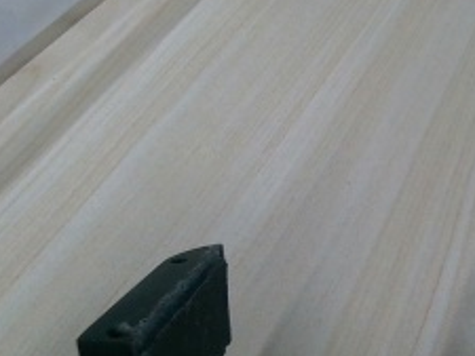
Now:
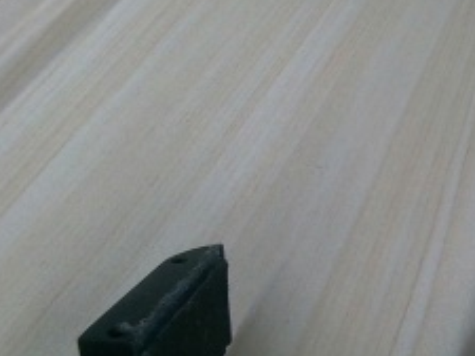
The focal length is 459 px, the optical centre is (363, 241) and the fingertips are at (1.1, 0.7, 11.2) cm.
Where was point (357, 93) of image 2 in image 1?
[382, 116]
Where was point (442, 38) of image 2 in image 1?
[460, 67]
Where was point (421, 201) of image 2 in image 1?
[441, 214]
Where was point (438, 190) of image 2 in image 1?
[456, 204]
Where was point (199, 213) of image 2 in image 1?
[240, 222]
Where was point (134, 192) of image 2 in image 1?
[182, 203]
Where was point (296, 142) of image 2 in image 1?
[327, 159]
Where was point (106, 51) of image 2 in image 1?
[158, 77]
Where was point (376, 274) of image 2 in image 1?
[400, 280]
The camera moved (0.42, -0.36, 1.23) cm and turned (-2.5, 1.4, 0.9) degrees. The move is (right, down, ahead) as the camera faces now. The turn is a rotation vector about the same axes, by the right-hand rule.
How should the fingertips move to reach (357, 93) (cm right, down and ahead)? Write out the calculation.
Same point in image 1: (382, 116)
Lens distortion: small
With the camera's turn undone = (382, 116) rotated by (2.5, -1.4, -0.9) degrees = (369, 94)
Parallax in x = 369 - 357 = 12 px
Pixels from centre = 369 - 363 = 6 px
Depth = (focal length * move right - pixels from centre * move ahead) / parallax = (459 * 0.42 - 6 * 1.23) / 12 = (192.78 - 7.38) / 12 = 185.4 / 12 = 15.5 cm
Right of the camera = (x - centre x) * depth / focal length = (357 - 363) * 15.5 / 459 = -0.2 cm
Down from the camera = (y - centre y) * depth / focal length = (93 - 241) * 15.5 / 459 = -5.0 cm
Offset = (right, down, depth) - fingertips = (-0.2, -5.0, 15.5) - (1.1, 0.7, 11.2) = (-1.3, -5.7, 4.3) cm
Between the fingers? no
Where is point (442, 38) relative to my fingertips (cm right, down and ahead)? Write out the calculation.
Same point in image 1: (460, 67)
Lens distortion: small
With the camera's turn undone = (460, 67) rotated by (2.5, -1.4, -0.9) degrees = (447, 43)
Parallax in x = 447 - 442 = 5 px, too small to triangulate
Depth: about 16.6 cm
Right of the camera = (x - centre x) * depth / focal length = (442 - 363) * 16.6 / 459 = 2.9 cm
Down from the camera = (y - centre y) * depth / focal length = (38 - 241) * 16.6 / 459 = -7.3 cm
Offset = (right, down, depth) - fingertips = (2.9, -7.3, 16.6) - (1.1, 0.7, 11.2) = (1.8, -8.0, 5.4) cm
Between the fingers? no
